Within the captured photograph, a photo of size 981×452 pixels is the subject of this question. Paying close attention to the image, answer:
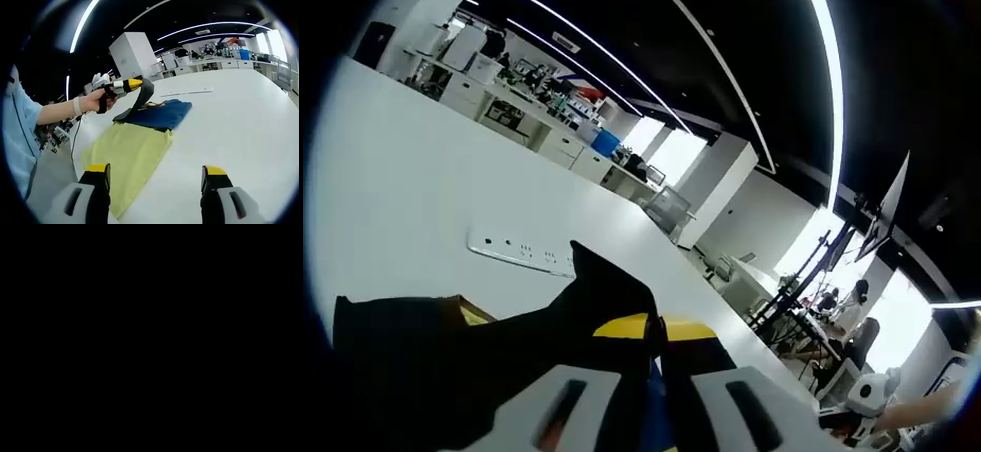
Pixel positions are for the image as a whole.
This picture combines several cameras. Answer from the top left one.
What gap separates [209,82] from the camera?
485mm

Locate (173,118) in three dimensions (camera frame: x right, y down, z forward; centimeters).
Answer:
(5.5, -0.4, 28.8)

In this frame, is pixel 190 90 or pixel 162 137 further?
pixel 190 90

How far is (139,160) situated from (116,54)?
3490 millimetres

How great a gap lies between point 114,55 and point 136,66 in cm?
106.7

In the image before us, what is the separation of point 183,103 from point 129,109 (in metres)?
0.320

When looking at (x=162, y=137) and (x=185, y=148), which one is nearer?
(x=185, y=148)

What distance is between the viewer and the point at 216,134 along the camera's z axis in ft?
0.604

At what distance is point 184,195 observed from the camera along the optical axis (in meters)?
0.110

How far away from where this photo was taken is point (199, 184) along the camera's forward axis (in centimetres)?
11.7

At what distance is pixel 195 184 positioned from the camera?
120mm

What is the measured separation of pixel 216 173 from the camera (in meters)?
0.073

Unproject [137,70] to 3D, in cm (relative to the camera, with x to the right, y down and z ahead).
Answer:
(-49.6, -144.6, 260.0)

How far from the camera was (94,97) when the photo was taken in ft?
0.915

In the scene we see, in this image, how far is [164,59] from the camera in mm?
2137

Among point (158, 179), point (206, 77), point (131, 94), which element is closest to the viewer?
point (158, 179)

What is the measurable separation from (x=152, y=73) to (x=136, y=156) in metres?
2.990
